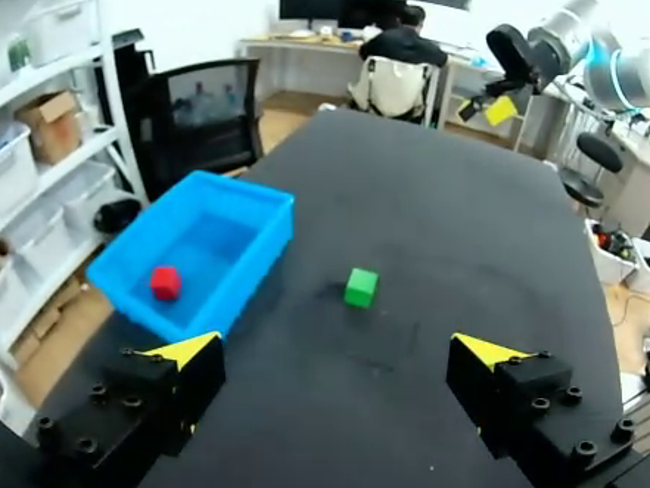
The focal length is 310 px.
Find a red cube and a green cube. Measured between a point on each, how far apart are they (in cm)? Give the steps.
Red cube: pixel (167, 282), depth ≈ 31.7 cm
Green cube: pixel (360, 289), depth ≈ 34.1 cm
Difference in the image plane ≈ 22.2 cm
Depth difference = 34.1 - 31.7 = 2.4 cm
Distance = √(difference in the image plane² + depth difference²) = √(22.2² + 2.4²) = 22.3 cm
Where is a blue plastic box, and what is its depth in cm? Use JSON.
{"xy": [223, 230], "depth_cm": 43.5}
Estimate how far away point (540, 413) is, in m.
0.05
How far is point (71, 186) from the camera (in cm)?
111.2
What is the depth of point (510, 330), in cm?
33.2
